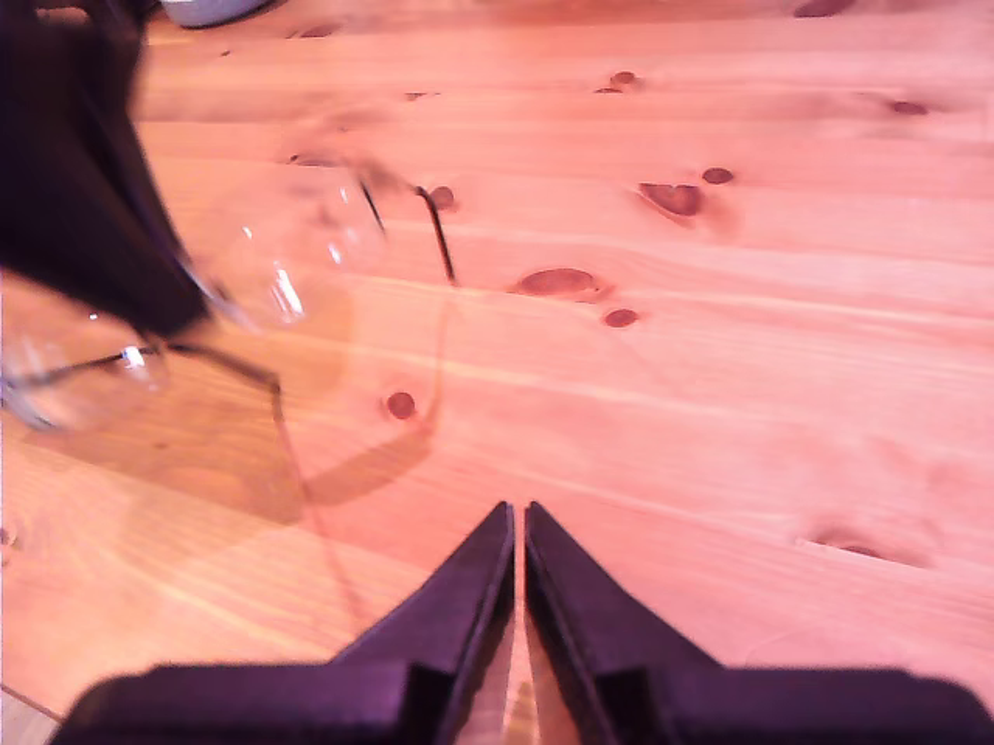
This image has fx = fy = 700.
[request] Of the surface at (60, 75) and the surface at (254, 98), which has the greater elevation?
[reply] surface at (60, 75)
